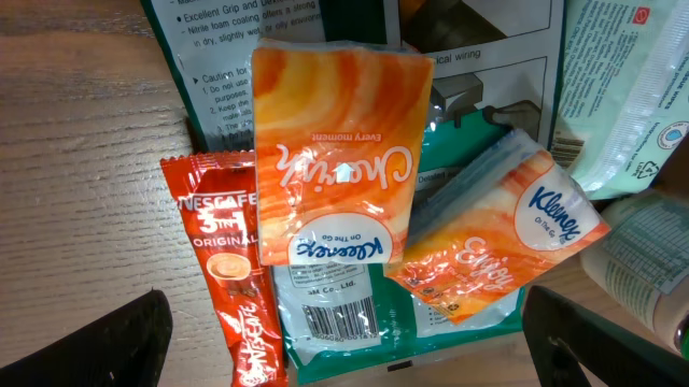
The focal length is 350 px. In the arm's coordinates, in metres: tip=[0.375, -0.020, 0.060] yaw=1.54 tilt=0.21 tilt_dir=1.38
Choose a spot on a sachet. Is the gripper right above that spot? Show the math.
Sachet: pixel (231, 281)
Spot straight below the gripper: (323, 255)
Error right in the picture ≈ -0.037 m
Error up in the picture ≈ -0.028 m
Picture right, in the arm's axes = (cos(yaw), sin(yaw)) = (cos(1.54), sin(1.54)) = (0.031, 1.000)
Picture up, in the arm's axes = (-sin(yaw), cos(yaw)) = (-1.000, 0.031)
Move = error right × picture right + error up × picture up = -0.037 × (0.031, 1.000) + (-0.028) × (-1.000, 0.031) = (0.027, -0.038) m
New position = tip + move = (0.375, -0.020) + (0.027, -0.038) = (0.402, -0.058) m
Distance to move = √(0.027² + (-0.038)²) = 0.047 m
Lined up (within 0.02 m)? 0.047 ≥ 0.02, so no
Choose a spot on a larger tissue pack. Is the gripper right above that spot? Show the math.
Larger tissue pack: pixel (328, 152)
Spot straight below the gripper: (323, 255)
Error right in the picture ≈ 0.002 m
Error up in the picture ≈ 0.038 m
Picture right, in the arm's axes = (cos(yaw), sin(yaw)) = (cos(1.54), sin(1.54)) = (0.031, 1.000)
Picture up, in the arm's axes = (-sin(yaw), cos(yaw)) = (-1.000, 0.031)
Move = error right × picture right + error up × picture up = 0.002 × (0.031, 1.000) + 0.038 × (-1.000, 0.031) = (-0.038, 0.003) m
New position = tip + move = (0.375, -0.020) + (-0.038, 0.003) = (0.337, -0.017) m
Distance to move = √((-0.038)² + 0.003²) = 0.038 m
Lined up (within 0.02 m)? 0.038 ≥ 0.02, so no
